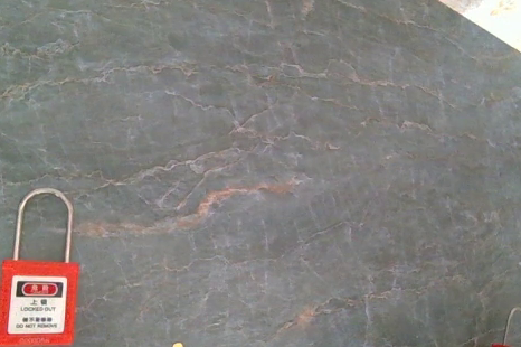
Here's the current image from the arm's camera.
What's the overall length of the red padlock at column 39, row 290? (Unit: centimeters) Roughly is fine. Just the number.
9
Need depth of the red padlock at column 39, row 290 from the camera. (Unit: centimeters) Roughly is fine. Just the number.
24
